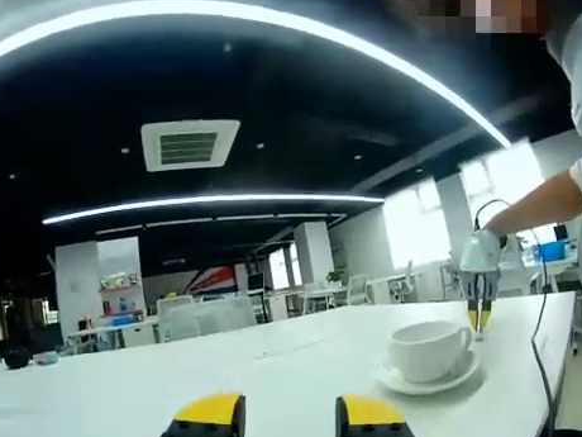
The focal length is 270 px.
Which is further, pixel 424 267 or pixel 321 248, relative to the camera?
pixel 321 248

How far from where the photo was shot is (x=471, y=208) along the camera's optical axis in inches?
171.93

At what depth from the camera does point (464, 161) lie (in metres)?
4.36

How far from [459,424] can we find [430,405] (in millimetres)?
58

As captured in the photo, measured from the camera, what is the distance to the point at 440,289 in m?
4.79

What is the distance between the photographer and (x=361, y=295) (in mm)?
4321

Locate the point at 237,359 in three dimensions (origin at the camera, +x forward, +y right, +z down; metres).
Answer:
(0.600, -0.137, 0.351)

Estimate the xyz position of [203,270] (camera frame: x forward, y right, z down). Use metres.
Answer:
(5.434, -1.883, 1.068)

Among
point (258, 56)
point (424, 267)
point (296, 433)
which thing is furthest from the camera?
point (424, 267)

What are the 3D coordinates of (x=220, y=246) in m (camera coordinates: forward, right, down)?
(5.768, -1.550, 0.590)

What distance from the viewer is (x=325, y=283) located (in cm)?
553.5

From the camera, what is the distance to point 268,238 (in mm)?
6275

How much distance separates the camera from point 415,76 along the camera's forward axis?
2.13 metres

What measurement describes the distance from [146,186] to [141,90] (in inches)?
72.96

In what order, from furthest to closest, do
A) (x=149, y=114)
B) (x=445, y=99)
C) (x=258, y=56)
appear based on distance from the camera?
(x=445, y=99) > (x=149, y=114) > (x=258, y=56)

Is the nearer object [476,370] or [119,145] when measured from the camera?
[476,370]

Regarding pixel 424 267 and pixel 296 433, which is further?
pixel 424 267

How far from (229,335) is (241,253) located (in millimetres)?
4976

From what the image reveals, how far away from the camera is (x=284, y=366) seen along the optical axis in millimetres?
485

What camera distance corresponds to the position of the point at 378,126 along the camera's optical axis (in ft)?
10.93

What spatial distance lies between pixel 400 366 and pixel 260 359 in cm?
38.7

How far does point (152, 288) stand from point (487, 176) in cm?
702.5

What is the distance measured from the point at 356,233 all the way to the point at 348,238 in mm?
278
